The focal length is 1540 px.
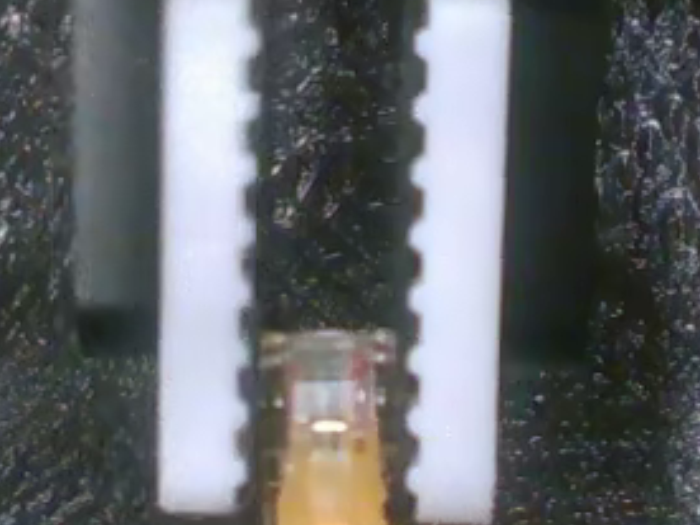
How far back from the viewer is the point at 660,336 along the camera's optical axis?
1.264ft

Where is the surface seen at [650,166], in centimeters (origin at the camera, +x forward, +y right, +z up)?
(38.7, 7.5, 2.4)

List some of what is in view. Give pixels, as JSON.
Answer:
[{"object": "clear plug", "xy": [328, 379]}]

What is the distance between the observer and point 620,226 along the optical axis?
1.271 feet

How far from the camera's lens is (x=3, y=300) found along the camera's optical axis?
41.3cm

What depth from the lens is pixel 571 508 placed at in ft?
1.269

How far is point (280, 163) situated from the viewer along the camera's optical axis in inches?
15.82

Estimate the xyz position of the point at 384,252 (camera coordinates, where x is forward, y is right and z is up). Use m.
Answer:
(0.396, 0.009, 0.003)

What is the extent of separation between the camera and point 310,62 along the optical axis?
40.0 centimetres

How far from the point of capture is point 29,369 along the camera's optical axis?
0.411 meters

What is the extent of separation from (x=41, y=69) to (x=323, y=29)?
7.6cm

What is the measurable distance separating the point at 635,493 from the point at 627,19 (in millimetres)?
119

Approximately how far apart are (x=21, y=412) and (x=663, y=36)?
19.3cm

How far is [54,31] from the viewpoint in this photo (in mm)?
412
